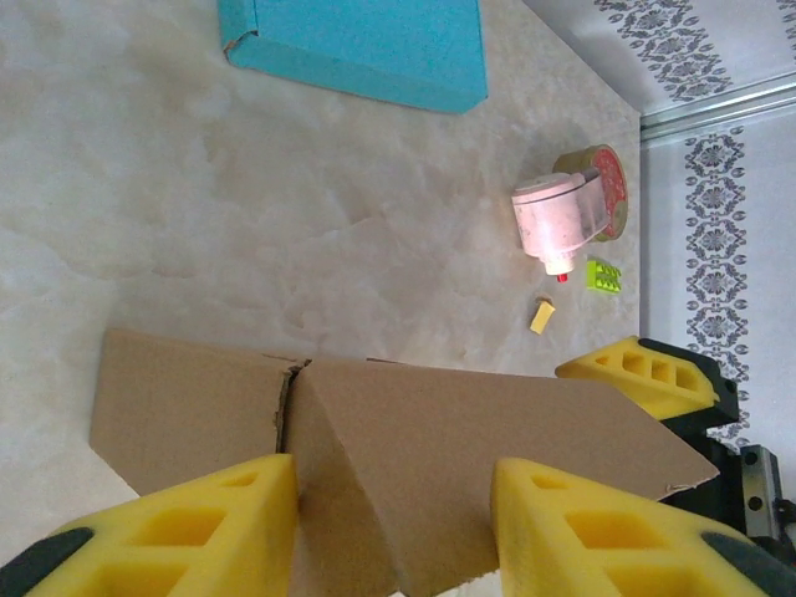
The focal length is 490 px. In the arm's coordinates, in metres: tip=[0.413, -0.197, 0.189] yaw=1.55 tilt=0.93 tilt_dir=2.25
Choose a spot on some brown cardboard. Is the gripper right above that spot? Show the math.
Brown cardboard: pixel (187, 411)
Spot straight below the gripper: (394, 481)
Offset right in the picture ≈ -0.008 m
Offset up in the picture ≈ 0.007 m
Picture right, in the arm's axes = (cos(yaw), sin(yaw)) = (cos(1.55), sin(1.55)) = (0.021, 1.000)
Picture up, in the arm's axes = (-sin(yaw), cos(yaw)) = (-1.000, 0.021)
Move = offset right · picture right + offset up · picture up = -0.008 · (0.021, 1.000) + 0.007 · (-1.000, 0.021) = (-0.007, -0.008) m
Target = tip + move = (0.413, -0.197) + (-0.007, -0.008) = (0.406, -0.205) m
Distance to move = √((-0.007)² + (-0.008)²) = 0.011 m
Lined up (within 0.02 m)? 0.011 < 0.02, so yes
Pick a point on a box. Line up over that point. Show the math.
Box: pixel (413, 52)
Spot straight below the gripper: (394, 481)
Offset right in the picture ≈ 0.152 m
Offset up in the picture ≈ 0.213 m
Picture right, in the arm's axes = (cos(yaw), sin(yaw)) = (cos(1.55), sin(1.55)) = (0.021, 1.000)
Picture up, in the arm's axes = (-sin(yaw), cos(yaw)) = (-1.000, 0.021)
Move = offset right · picture right + offset up · picture up = 0.152 · (0.021, 1.000) + 0.213 · (-1.000, 0.021) = (-0.210, 0.156) m
Target = tip + move = (0.413, -0.197) + (-0.210, 0.156) = (0.203, -0.041) m
Distance to move = √((-0.210)² + 0.156²) = 0.262 m
Lined up before moving (within 0.02 m)? 0.262 ≥ 0.02, so no
